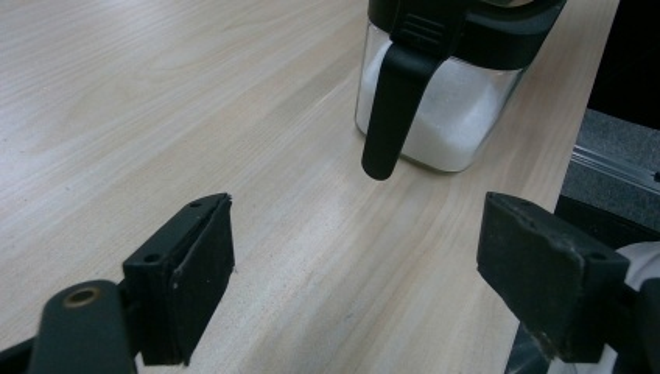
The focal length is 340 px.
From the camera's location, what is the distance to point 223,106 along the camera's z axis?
0.212m

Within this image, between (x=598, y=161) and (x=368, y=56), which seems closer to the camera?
(x=368, y=56)

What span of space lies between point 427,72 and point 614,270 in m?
0.084

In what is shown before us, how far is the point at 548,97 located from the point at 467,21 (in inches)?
6.28

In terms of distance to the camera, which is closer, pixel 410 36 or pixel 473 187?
pixel 410 36

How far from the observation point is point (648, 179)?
3.374 feet

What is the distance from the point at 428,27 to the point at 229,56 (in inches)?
6.79

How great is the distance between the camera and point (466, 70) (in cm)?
13.8

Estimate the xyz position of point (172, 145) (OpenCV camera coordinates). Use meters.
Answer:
(-0.089, -0.023, 0.189)

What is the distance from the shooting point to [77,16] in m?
0.269

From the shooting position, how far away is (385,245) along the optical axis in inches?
6.28

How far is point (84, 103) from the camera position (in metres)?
0.206

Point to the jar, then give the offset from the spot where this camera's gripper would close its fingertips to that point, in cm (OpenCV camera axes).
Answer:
(444, 116), offset (4.4, -4.1, 4.5)

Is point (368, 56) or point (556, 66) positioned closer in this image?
point (368, 56)

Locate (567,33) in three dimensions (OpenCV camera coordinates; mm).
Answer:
(214, -139, 302)

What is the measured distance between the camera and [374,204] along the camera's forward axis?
0.569 feet

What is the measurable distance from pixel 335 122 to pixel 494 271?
0.142 m

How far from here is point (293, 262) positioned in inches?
5.95
